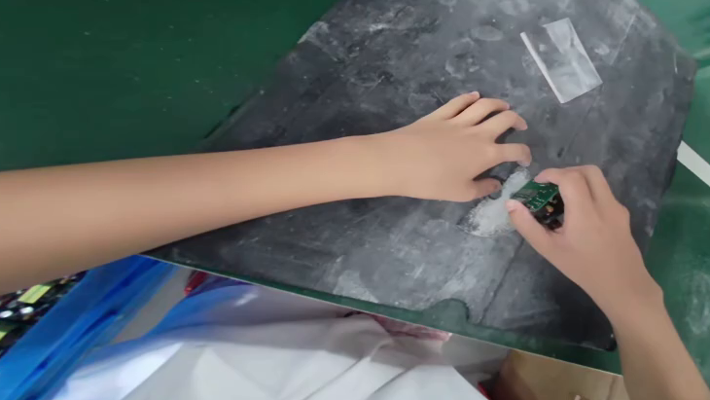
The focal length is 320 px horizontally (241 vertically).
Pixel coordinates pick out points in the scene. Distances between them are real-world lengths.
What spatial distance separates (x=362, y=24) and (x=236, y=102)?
0.114 metres

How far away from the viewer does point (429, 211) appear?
24.5cm

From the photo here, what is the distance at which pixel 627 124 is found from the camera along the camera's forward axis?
0.284m

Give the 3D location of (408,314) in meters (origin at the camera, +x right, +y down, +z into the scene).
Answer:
(0.041, 0.113, 0.253)

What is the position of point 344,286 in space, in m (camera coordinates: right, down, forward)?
(-0.004, 0.077, 0.240)

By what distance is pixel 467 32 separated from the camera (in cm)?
23.8

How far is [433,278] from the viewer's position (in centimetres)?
25.1

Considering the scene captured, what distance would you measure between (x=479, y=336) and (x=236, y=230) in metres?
0.220

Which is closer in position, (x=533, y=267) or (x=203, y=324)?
(x=533, y=267)

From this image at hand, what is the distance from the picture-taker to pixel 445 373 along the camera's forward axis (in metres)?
0.332

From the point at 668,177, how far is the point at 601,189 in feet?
0.819

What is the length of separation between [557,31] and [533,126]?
0.135 m

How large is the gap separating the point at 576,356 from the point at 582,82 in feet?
1.226

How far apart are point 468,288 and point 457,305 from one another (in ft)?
0.065

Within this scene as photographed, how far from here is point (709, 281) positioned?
1.145ft

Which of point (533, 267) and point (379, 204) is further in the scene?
point (533, 267)

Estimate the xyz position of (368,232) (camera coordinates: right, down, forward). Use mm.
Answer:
(11, 30, 238)

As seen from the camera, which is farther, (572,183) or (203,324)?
(203,324)

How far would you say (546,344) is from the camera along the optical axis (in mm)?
287

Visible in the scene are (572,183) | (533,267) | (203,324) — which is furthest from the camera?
(203,324)

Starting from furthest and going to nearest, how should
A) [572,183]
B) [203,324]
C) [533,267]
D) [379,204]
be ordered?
[203,324] > [533,267] > [379,204] > [572,183]

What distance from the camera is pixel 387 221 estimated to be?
0.240m

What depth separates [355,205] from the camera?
23.5 cm
